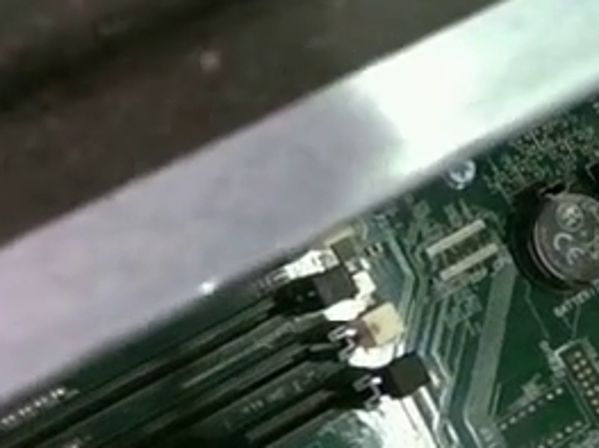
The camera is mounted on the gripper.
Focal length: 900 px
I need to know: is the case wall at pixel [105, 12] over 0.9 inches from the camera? yes
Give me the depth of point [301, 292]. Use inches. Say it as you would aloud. seven inches
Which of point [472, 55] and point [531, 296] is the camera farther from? point [531, 296]
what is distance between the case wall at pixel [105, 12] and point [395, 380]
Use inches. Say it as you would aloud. six inches
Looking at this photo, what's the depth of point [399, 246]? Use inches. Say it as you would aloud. eight inches
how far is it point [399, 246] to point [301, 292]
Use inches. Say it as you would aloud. one inch
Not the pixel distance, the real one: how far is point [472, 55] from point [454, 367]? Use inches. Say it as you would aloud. seven inches
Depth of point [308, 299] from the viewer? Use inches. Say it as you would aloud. seven inches
